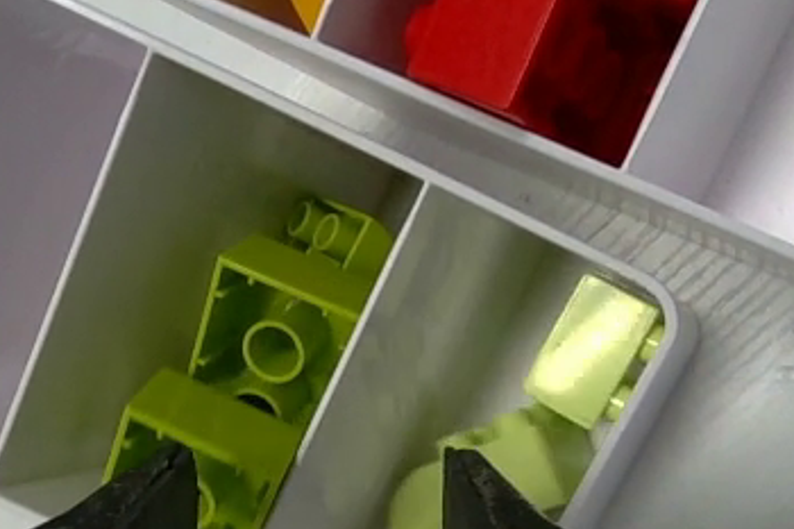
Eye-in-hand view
1. Which way should I slide the crop box to centre the white container @ column 39, row 178, left or right?
left
2. To set a sponge in the same half of the image as the part of the white container @ column 39, row 178, should the robot put it in the left or right half?
left
